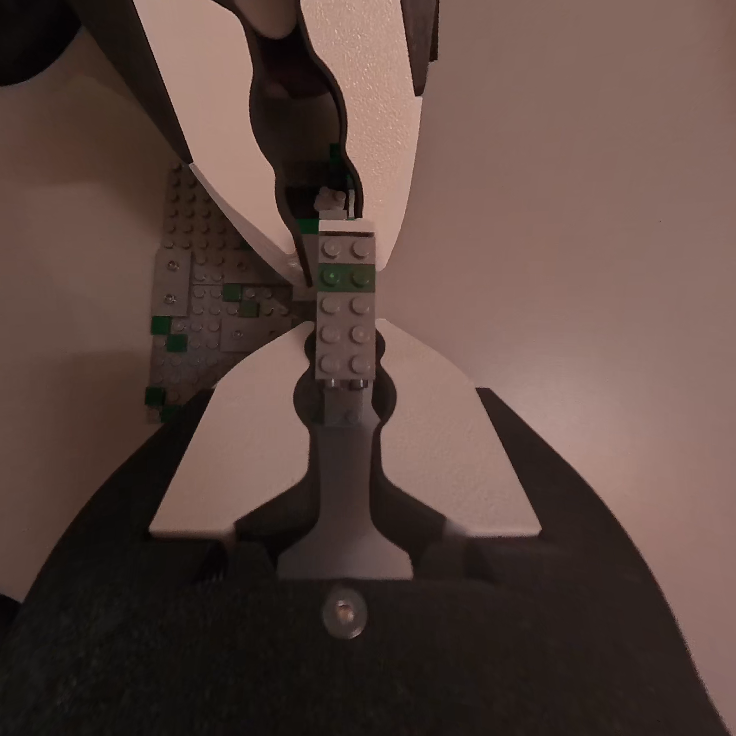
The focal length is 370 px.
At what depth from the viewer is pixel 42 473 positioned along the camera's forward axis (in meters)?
0.161

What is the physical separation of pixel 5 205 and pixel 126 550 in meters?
0.213

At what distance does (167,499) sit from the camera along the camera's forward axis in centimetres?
6.7

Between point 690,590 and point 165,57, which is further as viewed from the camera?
point 690,590

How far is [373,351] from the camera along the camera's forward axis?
0.101 meters

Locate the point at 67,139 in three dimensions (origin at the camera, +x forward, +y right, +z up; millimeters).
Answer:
(176, -155, 117)

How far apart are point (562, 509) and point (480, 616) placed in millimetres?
28

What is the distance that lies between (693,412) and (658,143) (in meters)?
0.134

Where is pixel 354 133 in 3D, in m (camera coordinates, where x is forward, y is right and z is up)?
(0.110, -0.005, 0.071)

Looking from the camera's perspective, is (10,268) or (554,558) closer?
(554,558)

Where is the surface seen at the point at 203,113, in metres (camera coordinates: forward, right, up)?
(0.103, -0.049, 0.075)

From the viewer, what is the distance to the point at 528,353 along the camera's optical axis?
0.180 metres

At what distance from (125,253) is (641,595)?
0.705 ft

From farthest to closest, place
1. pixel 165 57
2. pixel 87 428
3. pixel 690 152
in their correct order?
pixel 690 152 > pixel 87 428 > pixel 165 57

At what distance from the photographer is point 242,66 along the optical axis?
0.099 m

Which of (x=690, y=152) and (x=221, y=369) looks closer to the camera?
(x=221, y=369)

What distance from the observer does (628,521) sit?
0.175 meters

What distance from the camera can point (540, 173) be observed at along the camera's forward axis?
0.189 meters

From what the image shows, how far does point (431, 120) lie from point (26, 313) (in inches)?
8.71

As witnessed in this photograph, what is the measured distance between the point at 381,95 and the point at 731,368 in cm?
19.8

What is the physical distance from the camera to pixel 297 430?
0.082 metres

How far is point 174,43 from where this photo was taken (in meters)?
0.094

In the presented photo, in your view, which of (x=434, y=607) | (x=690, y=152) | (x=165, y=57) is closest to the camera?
(x=434, y=607)
